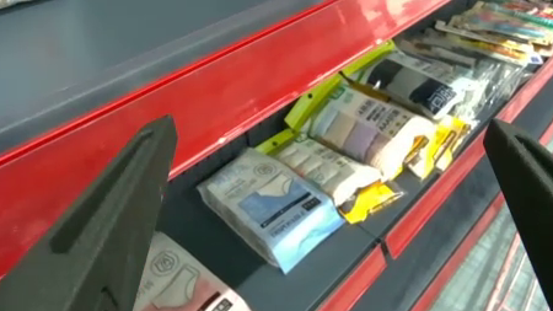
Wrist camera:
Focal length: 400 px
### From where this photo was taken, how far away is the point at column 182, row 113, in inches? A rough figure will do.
7 in

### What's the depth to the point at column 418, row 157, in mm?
664 mm

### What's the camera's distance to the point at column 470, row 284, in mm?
1020 mm

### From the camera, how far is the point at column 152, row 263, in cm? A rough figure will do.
54 cm

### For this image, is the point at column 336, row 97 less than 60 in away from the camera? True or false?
true

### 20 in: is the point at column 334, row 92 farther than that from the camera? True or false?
true

